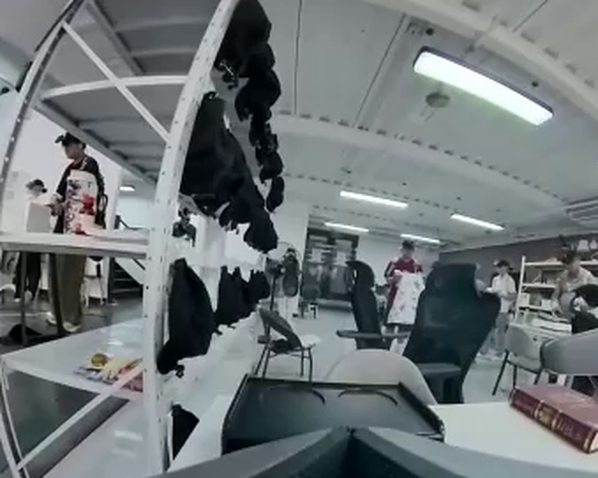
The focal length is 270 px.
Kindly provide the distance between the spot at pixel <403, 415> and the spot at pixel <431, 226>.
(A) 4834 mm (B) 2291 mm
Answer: A
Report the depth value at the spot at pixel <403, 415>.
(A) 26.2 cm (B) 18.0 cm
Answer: A
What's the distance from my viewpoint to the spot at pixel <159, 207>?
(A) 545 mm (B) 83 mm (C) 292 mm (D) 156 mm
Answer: A
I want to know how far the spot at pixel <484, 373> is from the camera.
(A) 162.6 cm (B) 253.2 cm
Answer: B
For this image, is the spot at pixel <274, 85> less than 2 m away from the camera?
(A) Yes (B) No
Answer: A
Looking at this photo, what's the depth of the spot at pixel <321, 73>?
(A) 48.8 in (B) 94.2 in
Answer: B
